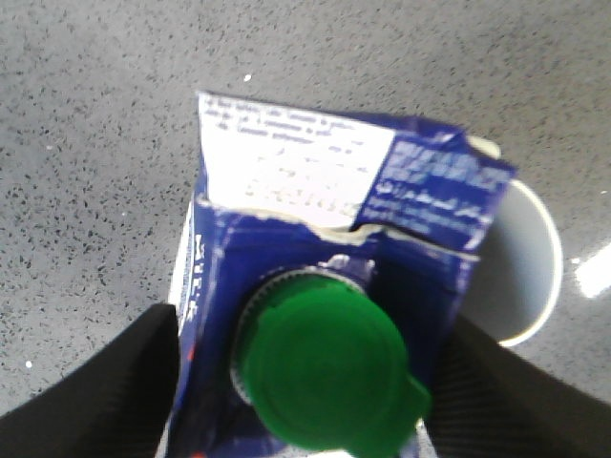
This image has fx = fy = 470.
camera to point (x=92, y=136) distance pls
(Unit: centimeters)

27.2

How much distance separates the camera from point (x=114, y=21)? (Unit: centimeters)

28.5

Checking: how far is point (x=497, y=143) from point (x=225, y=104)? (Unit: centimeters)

31.5

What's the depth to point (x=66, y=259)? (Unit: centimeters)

26.0

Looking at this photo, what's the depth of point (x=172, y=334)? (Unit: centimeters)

10.3

